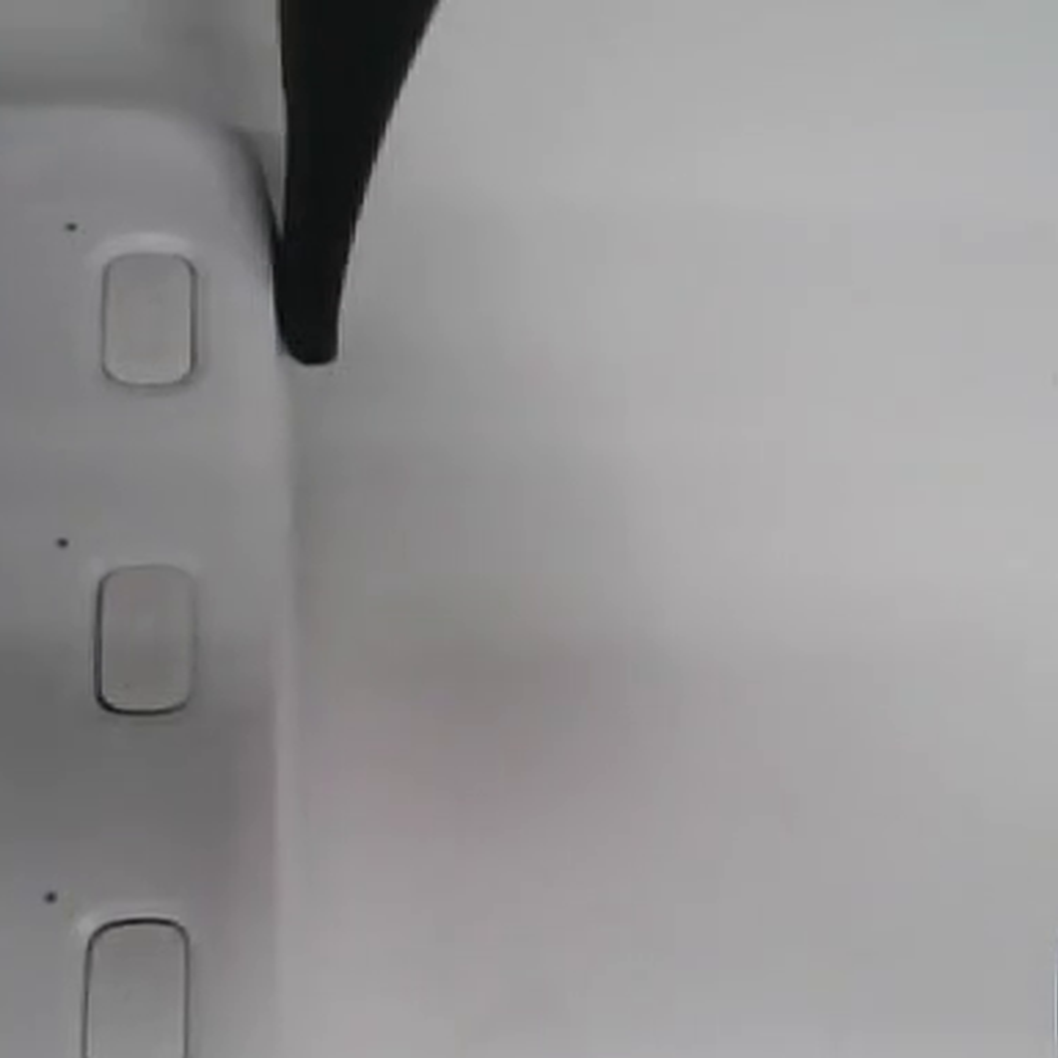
* **longest side of the switch near (147, 626):** 1.8 centimeters
* **the switch near (147, 626) grip opening:** 1.1 centimeters
